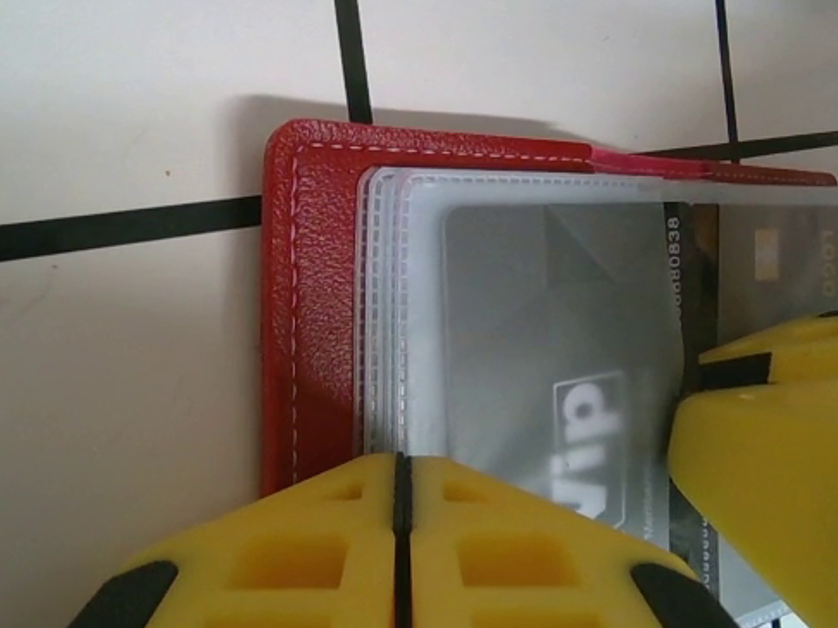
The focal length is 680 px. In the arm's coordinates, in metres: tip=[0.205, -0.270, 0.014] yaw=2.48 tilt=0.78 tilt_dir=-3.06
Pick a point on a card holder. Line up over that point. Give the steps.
Card holder: at (307, 325)
Going straight down, the gripper lands at: (372, 474)
Gap right in the picture ~ -0.014 m
Gap up in the picture ~ 0.023 m
Picture right, in the arm's axes = (cos(yaw), sin(yaw)) = (cos(2.48), sin(2.48)) = (-0.789, 0.614)
Picture up, in the arm's axes = (-sin(yaw), cos(yaw)) = (-0.614, -0.789)
Move = gap right * picture right + gap up * picture up = -0.014 * (-0.789, 0.614) + 0.023 * (-0.614, -0.789) = (-0.003, -0.027) m
Goal = tip + move = (0.205, -0.270) + (-0.003, -0.027) = (0.202, -0.297) m
Distance to move = sqrt((-0.003)**2 + (-0.027)**2) = 0.027 m
Lined up before the move (within 0.02 m)? 0.027 >= 0.02, so no
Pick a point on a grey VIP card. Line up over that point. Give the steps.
Grey VIP card: at (559, 339)
Going straight down, the gripper lands at: (372, 474)
Gap right in the picture ~ 0.027 m
Gap up in the picture ~ 0.019 m
Picture right, in the arm's axes = (cos(yaw), sin(yaw)) = (cos(2.48), sin(2.48)) = (-0.789, 0.614)
Picture up, in the arm's axes = (-sin(yaw), cos(yaw)) = (-0.614, -0.789)
Move = gap right * picture right + gap up * picture up = 0.027 * (-0.789, 0.614) + 0.019 * (-0.614, -0.789) = (-0.033, 0.002) m
Goal = tip + move = (0.205, -0.270) + (-0.033, 0.002) = (0.172, -0.268) m
Distance to move = sqrt((-0.033)**2 + 0.002**2) = 0.033 m
Lined up before the move (within 0.02 m)? 0.033 >= 0.02, so no
